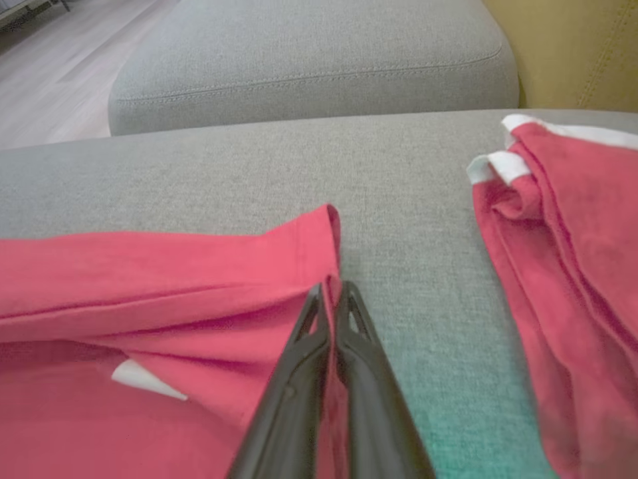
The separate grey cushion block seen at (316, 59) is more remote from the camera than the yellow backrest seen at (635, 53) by 113 millimeters.
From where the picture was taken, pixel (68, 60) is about 1603 millimeters away.
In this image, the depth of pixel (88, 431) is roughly 108 millimeters.
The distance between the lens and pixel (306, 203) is 185 millimeters.
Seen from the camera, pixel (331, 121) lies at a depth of 269 millimeters.
